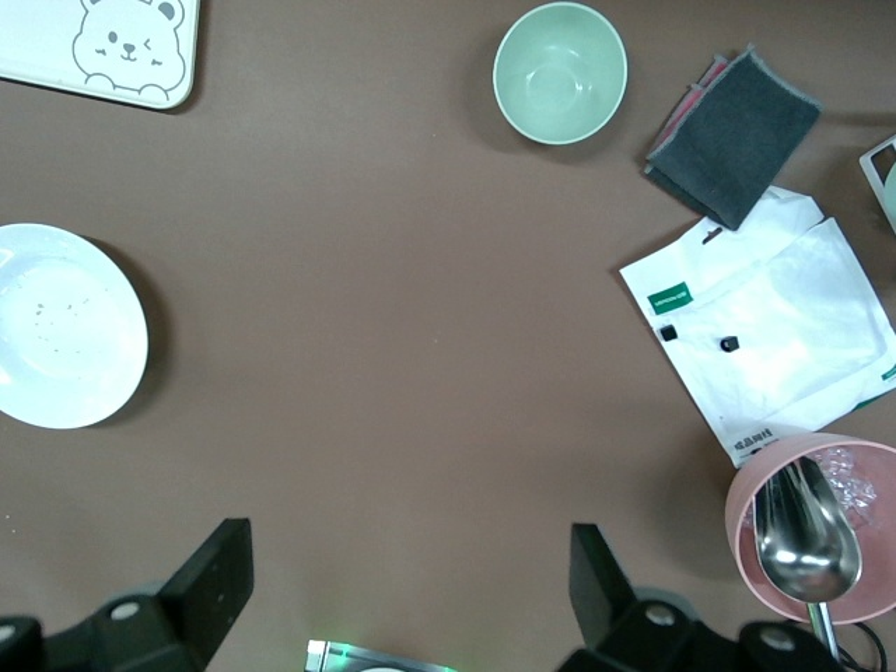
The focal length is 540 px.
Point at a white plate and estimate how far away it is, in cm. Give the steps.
Location: (73, 322)
Edges: (74, 235), (74, 427)
Size in pixels = 427 - 235 = 192 px
Actual size ~ 21.0 cm
Distance from the camera = focal length * actual size / size in pixels = 540 * 21.0 / 192 = 59.1 cm
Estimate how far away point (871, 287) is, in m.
0.560
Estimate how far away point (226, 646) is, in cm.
67.9
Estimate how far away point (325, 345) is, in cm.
59.8
